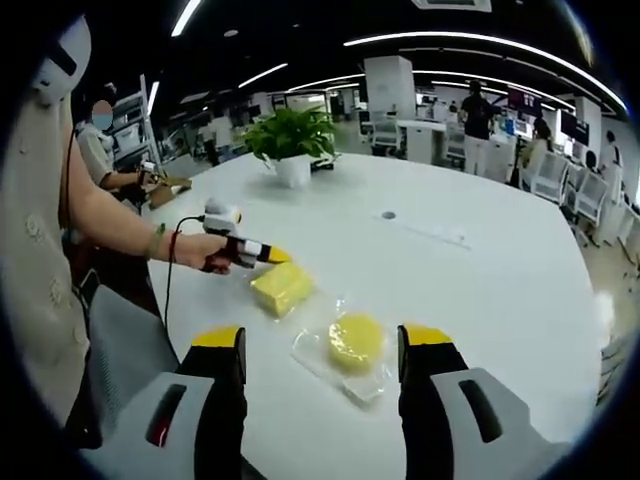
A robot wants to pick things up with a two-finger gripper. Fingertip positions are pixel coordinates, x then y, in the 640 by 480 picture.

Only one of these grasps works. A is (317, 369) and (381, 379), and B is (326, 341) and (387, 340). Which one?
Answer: B

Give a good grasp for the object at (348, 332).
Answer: [[325, 346], [387, 344]]

